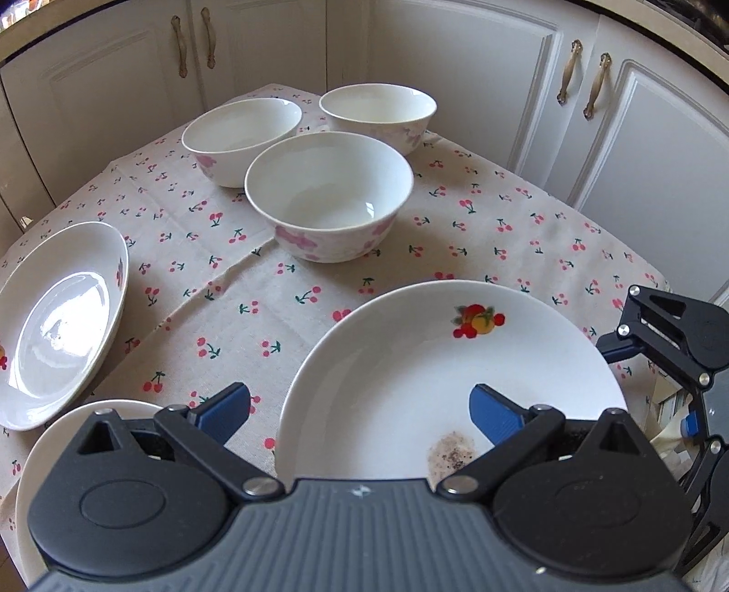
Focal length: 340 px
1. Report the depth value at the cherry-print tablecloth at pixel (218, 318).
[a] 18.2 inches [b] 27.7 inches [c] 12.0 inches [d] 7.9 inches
d
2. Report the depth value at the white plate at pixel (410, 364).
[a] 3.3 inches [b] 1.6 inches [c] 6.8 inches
c
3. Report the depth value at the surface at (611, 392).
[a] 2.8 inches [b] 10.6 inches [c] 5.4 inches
c
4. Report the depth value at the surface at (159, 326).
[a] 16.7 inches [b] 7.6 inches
b
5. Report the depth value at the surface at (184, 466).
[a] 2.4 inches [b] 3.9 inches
a
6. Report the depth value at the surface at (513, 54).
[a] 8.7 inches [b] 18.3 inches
b
